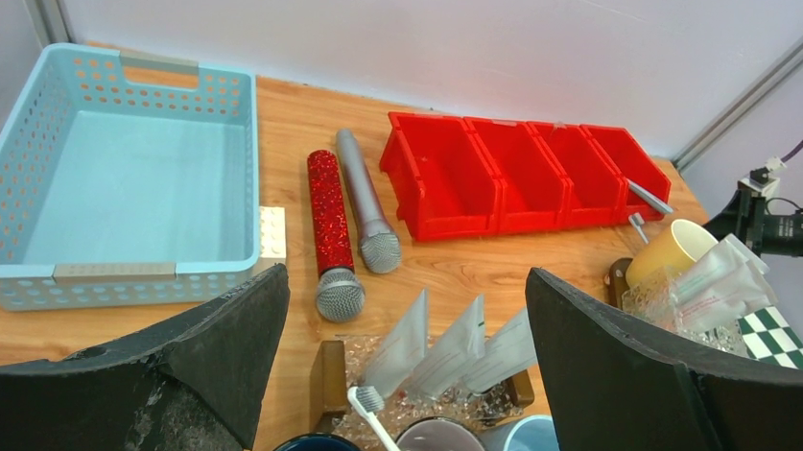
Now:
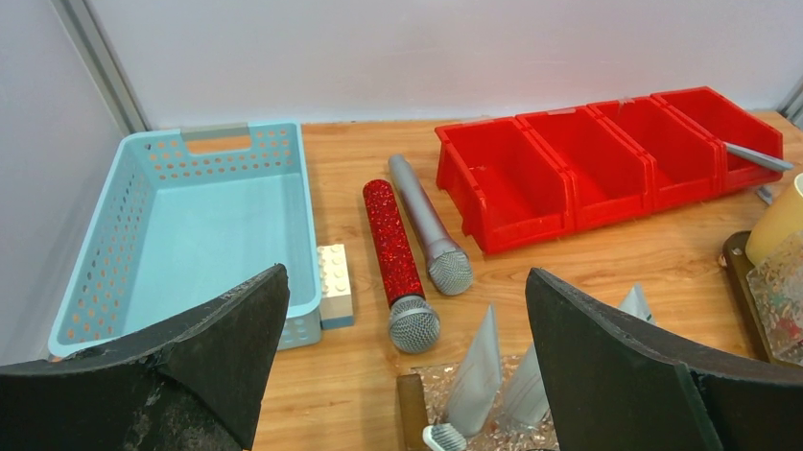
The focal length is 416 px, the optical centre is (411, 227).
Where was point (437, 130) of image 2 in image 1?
[391, 114]
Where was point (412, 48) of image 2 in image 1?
[379, 27]
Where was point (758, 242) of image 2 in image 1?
[636, 268]
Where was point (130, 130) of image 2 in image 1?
[49, 33]
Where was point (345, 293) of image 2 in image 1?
[281, 256]
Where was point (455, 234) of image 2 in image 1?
[389, 217]
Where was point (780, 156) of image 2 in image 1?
[665, 201]
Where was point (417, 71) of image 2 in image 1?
[379, 51]
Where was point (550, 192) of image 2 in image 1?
[481, 194]
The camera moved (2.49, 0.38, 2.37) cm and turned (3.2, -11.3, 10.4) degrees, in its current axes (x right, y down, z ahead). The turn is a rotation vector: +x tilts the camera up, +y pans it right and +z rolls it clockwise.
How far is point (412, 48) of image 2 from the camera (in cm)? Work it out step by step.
Same point in image 1: (379, 27)
Lens distortion: small
Corrected for the turn = (379, 27) rotated by (-3.2, 11.3, -10.4) degrees = (428, 57)
Shift in x = 428 - 412 = 16 px
Pixels from centre = 428 - 411 = 17 px
Depth = (focal length * move right - pixels from centre * move ahead) / shift = (416 * 2.49 - 17 * 2.37) / 16 = (1035.84 - 40.29) / 16 = 995.55 / 16 = 62.2 cm
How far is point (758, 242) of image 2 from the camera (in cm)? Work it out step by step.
Same point in image 1: (636, 268)
Lens distortion: small
Corrected for the turn = (636, 268) rotated by (-3.2, 11.3, -10.4) degrees = (764, 243)
Shift in x = 764 - 758 = 6 px, too small to triangulate
Estimated depth ≈ 47.1 cm
